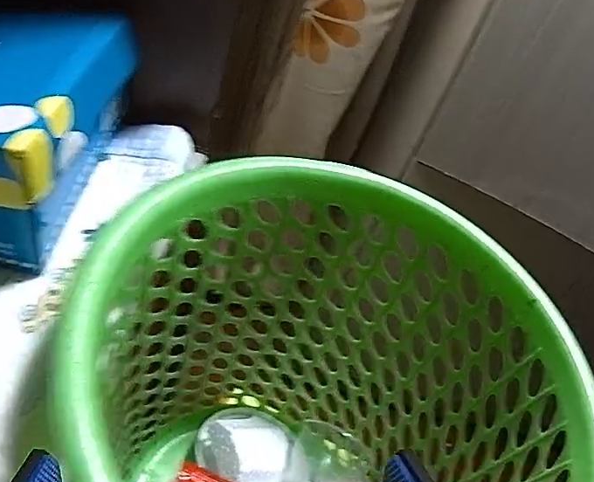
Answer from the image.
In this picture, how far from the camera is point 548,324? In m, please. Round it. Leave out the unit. 0.28
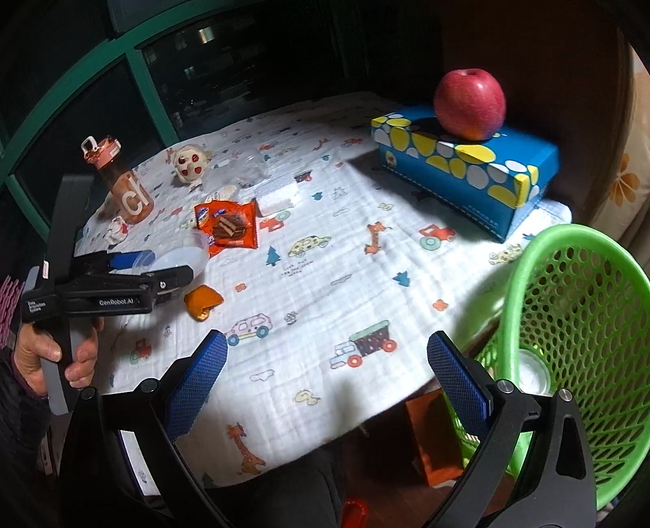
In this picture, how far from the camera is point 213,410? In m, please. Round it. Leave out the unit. 0.18
